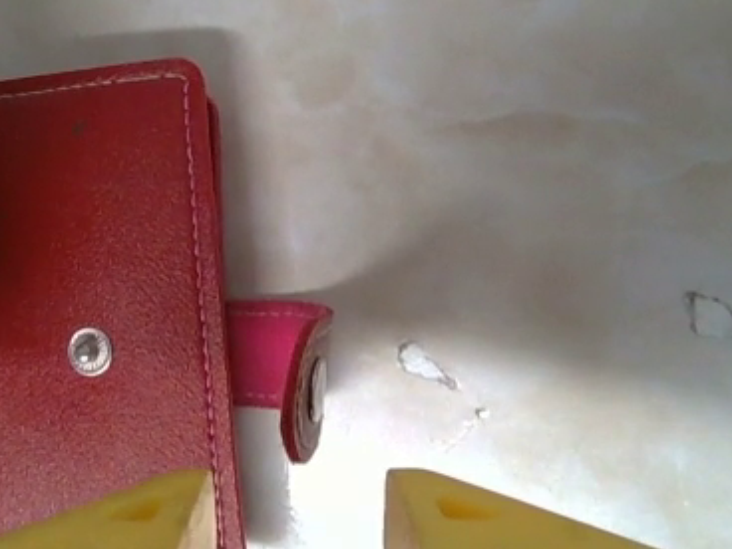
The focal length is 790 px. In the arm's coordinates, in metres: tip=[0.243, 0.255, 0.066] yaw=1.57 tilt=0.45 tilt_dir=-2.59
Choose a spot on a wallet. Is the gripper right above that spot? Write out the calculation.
Wallet: pixel (98, 372)
Where the gripper would land: (373, 375)
Offset right in the image ≈ -0.047 m
Offset up in the image ≈ 0.003 m
Image right, in the arm's axes = (cos(yaw), sin(yaw)) = (cos(1.57), sin(1.57)) = (0.001, 1.000)
Image up, in the arm's axes = (-sin(yaw), cos(yaw)) = (-1.000, 0.001)
Move = offset right × image right + offset up × image up = -0.047 × (0.001, 1.000) + 0.003 × (-1.000, 0.001) = (-0.003, -0.047) m
Target = tip + move = (0.243, 0.255) + (-0.003, -0.047) = (0.240, 0.208) m
Distance to move = √((-0.003)² + (-0.047)²) = 0.047 m
Lined up (within 0.02 m)? 0.047 ≥ 0.02, so no
